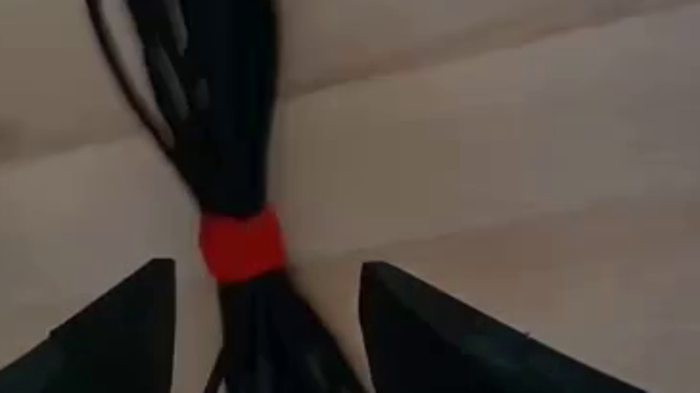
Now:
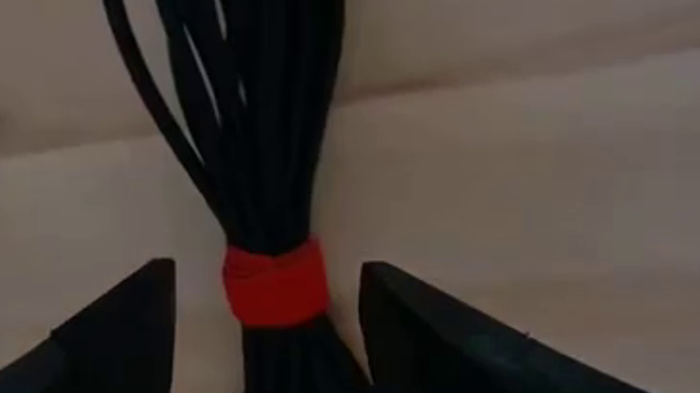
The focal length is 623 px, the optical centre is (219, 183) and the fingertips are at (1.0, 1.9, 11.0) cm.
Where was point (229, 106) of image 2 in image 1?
[193, 106]
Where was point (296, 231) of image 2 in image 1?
[256, 200]
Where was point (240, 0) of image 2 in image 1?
[197, 22]
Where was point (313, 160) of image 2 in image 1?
[265, 144]
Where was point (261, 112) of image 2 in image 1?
[219, 108]
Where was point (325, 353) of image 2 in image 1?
[285, 304]
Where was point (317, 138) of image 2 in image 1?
[267, 127]
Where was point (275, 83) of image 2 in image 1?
[228, 84]
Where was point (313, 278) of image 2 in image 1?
[271, 237]
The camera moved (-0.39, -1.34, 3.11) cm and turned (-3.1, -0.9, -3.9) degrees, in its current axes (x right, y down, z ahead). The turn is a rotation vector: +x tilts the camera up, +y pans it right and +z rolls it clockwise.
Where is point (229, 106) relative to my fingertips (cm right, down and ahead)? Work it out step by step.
Same point in image 1: (193, 106)
Lens distortion: small
Corrected for the turn = (193, 106) rotated by (3.1, 0.9, 3.9) degrees = (209, 70)
Shift in y = 70 - 106 = -36 px
Pixels from centre = 70 - 183 = -113 px
Depth = (focal length · move down - pixels from centre · move ahead) / shift = (623 · (-1.34) - (-113) · 3.11) / (-36) = (-834.82 - (-351.43)) / (-36) = -483.39 / (-36) = 13.4 cm
Right of the camera = (x - centre x) · depth / focal length = (229 - 219) · 13.4 / 623 = 0.2 cm
Down from the camera = (y - centre y) · depth / focal length = (106 - 183) · 13.4 / 623 = -1.7 cm
From the fingertips = (right, down, depth) - fingertips = (0.2, -1.7, 13.4) - (1.0, 1.9, 11.0) = (-0.8, -3.6, 2.4) cm
If I closed now, would that point be between the fingertips? no
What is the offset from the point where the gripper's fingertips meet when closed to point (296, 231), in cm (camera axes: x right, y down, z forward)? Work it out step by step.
Same point in image 1: (256, 200)
Lens distortion: small
Corrected for the turn = (256, 200) rotated by (3.1, 0.9, 3.9) degrees = (266, 169)
Shift in y = 169 - 231 = -62 px
Pixels from centre = 169 - 183 = -14 px
Depth = (focal length · move down - pixels from centre · move ahead) / shift = (623 · (-1.34) - (-14) · 3.11) / (-62) = (-834.82 - (-43.54)) / (-62) = -791.28 / (-62) = 12.8 cm
Right of the camera = (x - centre x) · depth / focal length = (296 - 219) · 12.8 / 623 = 1.6 cm
Down from the camera = (y - centre y) · depth / focal length = (231 - 183) · 12.8 / 623 = 1.0 cm
From the fingertips = (right, down, depth) - fingertips = (1.6, 1.0, 12.8) - (1.0, 1.9, 11.0) = (0.6, -0.9, 1.8) cm
If I closed now, would that point be between the fingertips? no
